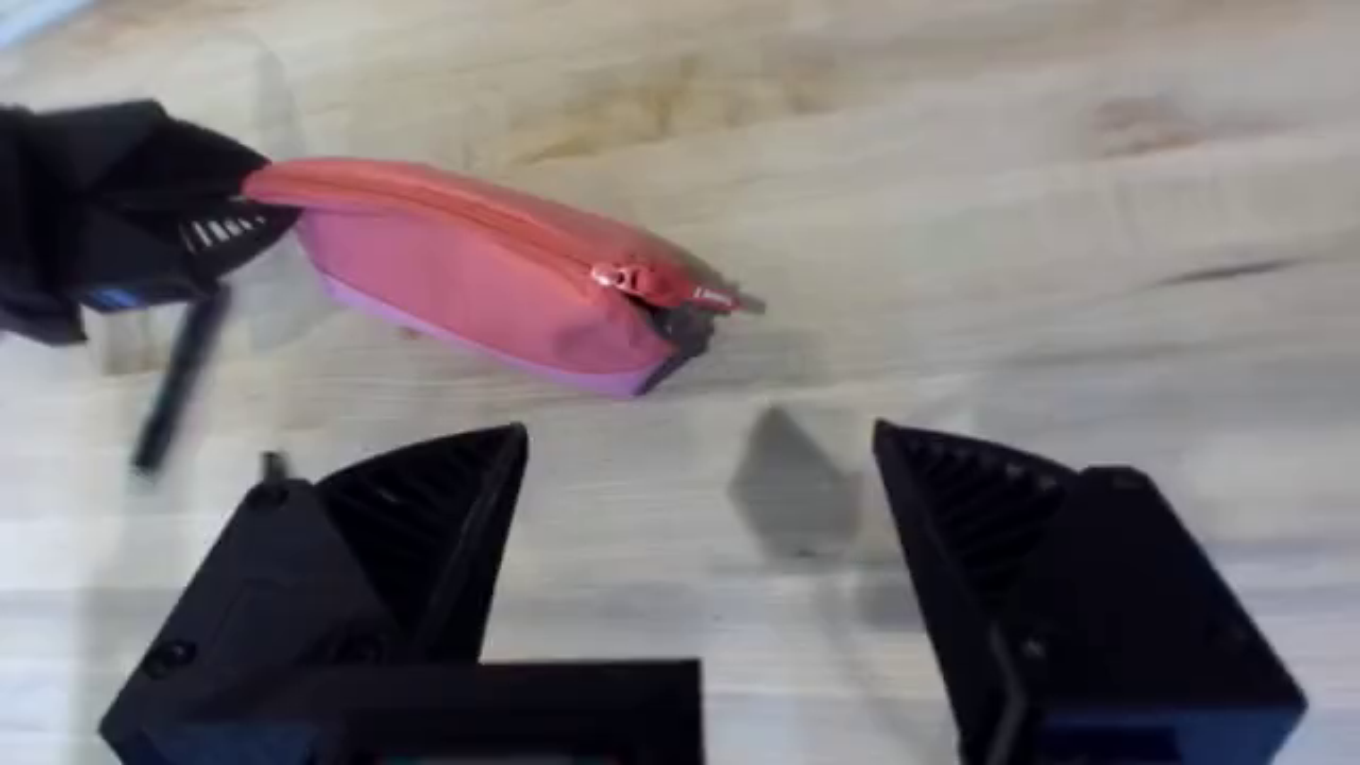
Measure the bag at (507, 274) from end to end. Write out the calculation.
True size ~ 23.0 cm
Opposite edges: (246, 187), (703, 340)
Size in pixels = sqrt((703 - 246)**2 + (340 - 187)**2) = 482 px
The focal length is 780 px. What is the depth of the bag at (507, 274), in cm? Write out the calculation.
Distance from the camera = focal length * true size / size in pixels = 780 * 23.0 / 482 = 37.2 cm
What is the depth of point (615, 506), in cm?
40.2
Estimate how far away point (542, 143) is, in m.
0.43
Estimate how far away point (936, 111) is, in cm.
37.2
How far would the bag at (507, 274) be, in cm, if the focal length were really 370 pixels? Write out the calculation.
Distance from the camera = focal length * true size / size in pixels = 370 * 23.0 / 482 = 17.7 cm
